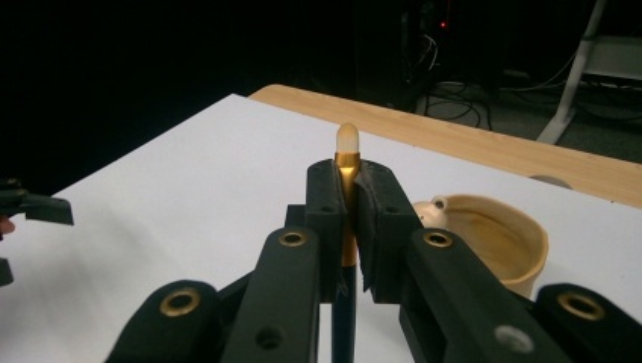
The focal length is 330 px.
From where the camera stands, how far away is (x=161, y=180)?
464 mm

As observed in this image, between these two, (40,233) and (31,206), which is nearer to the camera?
(31,206)

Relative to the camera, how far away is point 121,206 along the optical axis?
0.433 meters

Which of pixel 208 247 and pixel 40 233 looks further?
pixel 40 233

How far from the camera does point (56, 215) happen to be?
0.285 meters

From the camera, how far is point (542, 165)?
378 millimetres

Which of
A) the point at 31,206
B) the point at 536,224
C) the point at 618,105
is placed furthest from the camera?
the point at 618,105

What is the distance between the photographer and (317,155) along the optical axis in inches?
17.43

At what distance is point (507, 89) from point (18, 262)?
2044 millimetres

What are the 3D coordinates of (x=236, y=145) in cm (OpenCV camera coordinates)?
(-12.6, -5.4, 49.9)

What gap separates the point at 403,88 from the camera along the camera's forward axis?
67.04 inches

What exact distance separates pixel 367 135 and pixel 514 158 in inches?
7.23

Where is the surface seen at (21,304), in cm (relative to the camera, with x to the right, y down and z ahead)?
(-30.3, 12.6, 33.2)

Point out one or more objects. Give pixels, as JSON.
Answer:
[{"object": "paintbrush", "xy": [345, 220]}]

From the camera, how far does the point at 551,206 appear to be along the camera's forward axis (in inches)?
12.07

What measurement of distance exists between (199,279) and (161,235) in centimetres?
9.3

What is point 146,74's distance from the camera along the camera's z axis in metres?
1.045

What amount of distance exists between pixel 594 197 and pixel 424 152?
0.170 m
